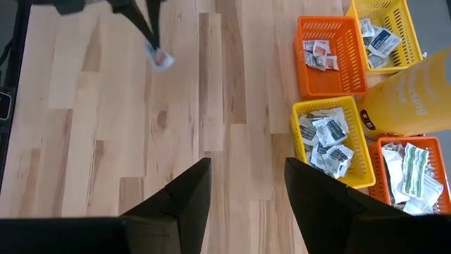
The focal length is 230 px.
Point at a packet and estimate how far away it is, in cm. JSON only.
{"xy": [385, 41], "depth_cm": 46.0}
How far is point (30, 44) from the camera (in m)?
0.414
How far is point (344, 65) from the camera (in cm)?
44.9
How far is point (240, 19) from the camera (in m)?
0.467
